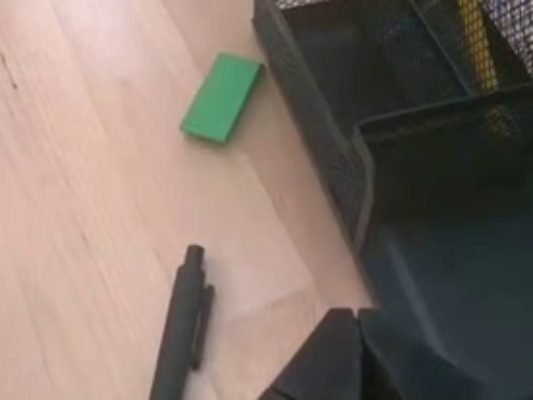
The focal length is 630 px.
To grasp the green eraser, the gripper must open about 0.8 inches.
The camera is separated from the green eraser by 10.0 inches.
